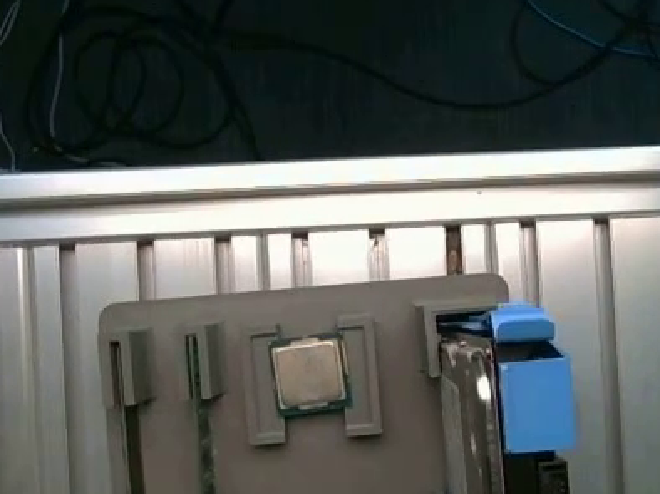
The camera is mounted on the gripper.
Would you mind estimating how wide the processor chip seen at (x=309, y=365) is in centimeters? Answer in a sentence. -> I'd say 3.4cm.
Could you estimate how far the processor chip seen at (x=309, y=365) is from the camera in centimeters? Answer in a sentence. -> Its depth is about 32.2cm.
